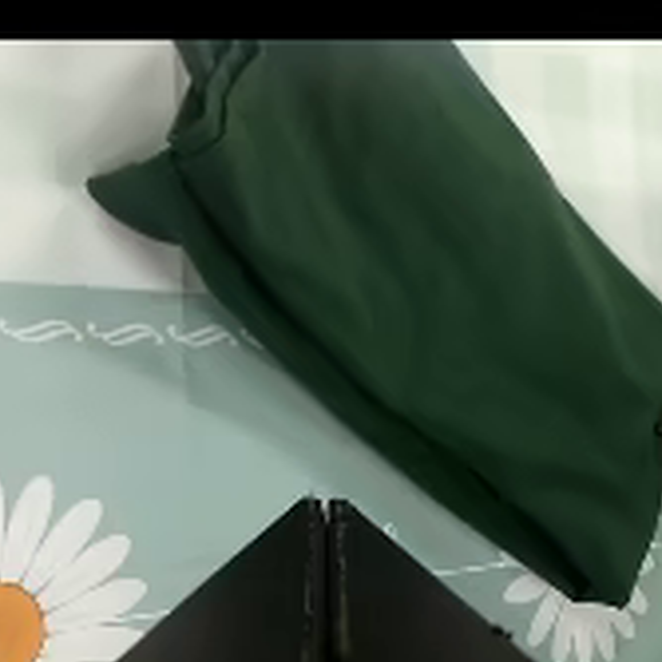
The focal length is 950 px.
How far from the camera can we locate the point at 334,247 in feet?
1.417

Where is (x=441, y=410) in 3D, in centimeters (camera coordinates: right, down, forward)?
(5.3, 3.8, 45.7)

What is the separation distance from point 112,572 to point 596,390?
0.274 m

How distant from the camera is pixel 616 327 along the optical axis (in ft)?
1.738

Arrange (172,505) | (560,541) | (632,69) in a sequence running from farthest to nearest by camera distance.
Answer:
(632,69), (560,541), (172,505)

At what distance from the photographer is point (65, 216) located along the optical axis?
38.5cm

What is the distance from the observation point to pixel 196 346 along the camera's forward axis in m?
0.407

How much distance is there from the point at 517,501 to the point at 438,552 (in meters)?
0.050

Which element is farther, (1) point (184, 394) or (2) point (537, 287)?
(2) point (537, 287)

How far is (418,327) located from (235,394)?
9.9 centimetres

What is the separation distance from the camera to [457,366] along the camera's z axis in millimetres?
466

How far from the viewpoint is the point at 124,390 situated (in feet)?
1.269

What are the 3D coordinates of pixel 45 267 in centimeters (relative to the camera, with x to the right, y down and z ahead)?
(-11.2, -2.5, 37.7)

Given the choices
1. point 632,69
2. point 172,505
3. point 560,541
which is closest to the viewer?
point 172,505

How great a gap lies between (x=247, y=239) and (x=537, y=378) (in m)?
0.176

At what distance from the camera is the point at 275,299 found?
16.70 inches

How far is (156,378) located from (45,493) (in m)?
0.065

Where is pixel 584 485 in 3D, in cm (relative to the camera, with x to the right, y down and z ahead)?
(13.2, 8.1, 49.2)

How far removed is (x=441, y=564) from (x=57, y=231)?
0.771 ft

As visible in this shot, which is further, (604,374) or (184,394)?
(604,374)

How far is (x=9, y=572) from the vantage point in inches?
13.74

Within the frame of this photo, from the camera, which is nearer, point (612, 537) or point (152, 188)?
point (152, 188)

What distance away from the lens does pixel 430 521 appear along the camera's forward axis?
45.8 centimetres
